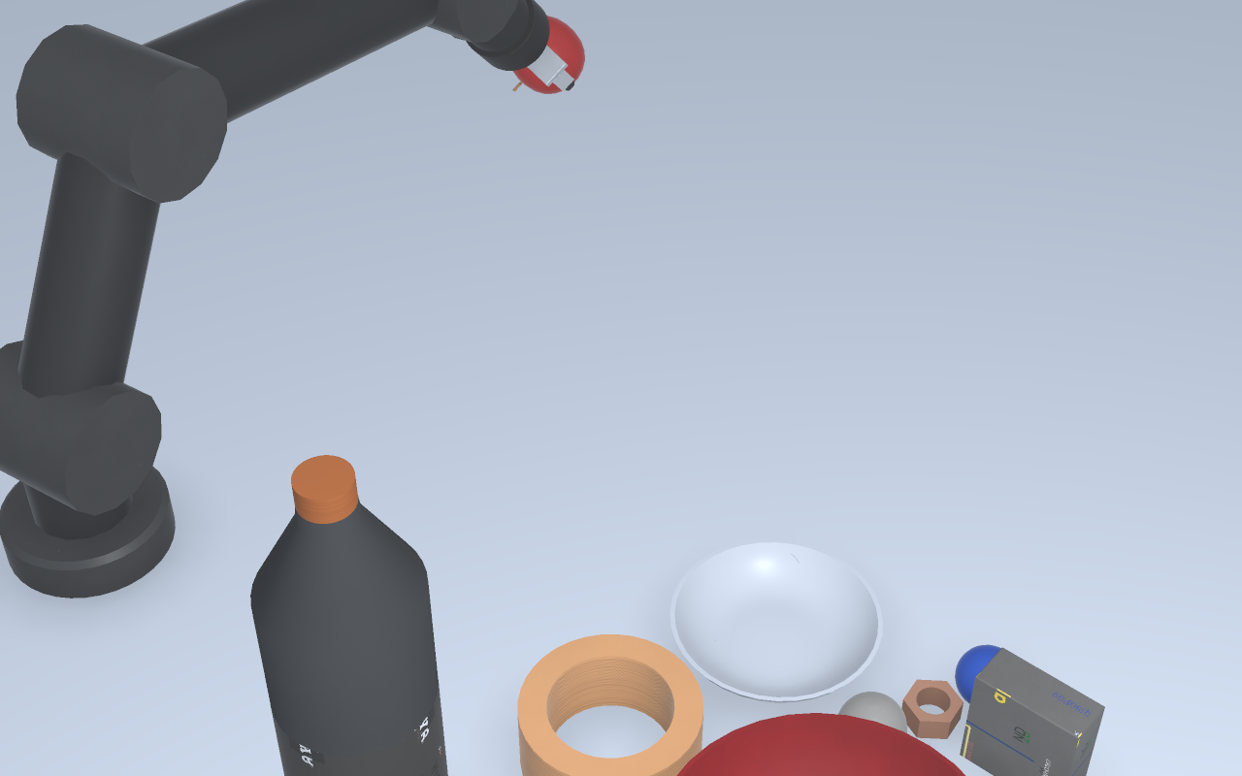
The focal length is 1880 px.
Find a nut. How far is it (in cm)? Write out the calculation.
Pixel: (935, 697)
Edge pixels: (901, 707), (961, 710)
Span in the image = √((961 − 901)² + (710 − 707)²) = 60 px
True span ≈ 3.7 cm
Depth = focal length × true span / span in the image = 1880 × 3.7 / 60 = 115.9 cm
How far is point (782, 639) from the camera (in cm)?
120.8
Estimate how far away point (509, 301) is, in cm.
146.6
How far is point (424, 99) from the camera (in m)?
1.67
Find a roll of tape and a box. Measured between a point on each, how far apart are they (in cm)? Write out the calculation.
Roll of tape: at (603, 684), depth ≈ 115.9 cm
Box: at (1029, 722), depth ≈ 108.4 cm
Gap across the image ≈ 24.6 cm
Depth gap = 115.9 − 108.4 = 7.5 cm
Straight-line distance = √(gap across the image² + depth gap²) = √(24.6² + 7.5²) = 25.7 cm
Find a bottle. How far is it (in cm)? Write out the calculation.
Pixel: (347, 637)
Edge pixels: (255, 628), (430, 610)
Span in the image = √((430 − 255)² + (628 − 610)²) = 176 px
True span ≈ 8.5 cm
Depth = focal length × true span / span in the image = 1880 × 8.5 / 176 = 90.8 cm
